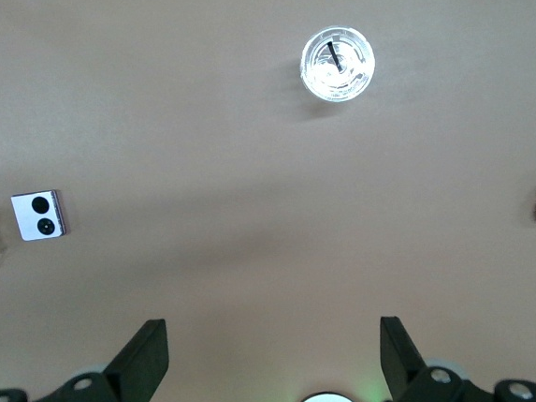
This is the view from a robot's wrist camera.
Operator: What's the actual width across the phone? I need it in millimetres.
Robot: About 81 millimetres
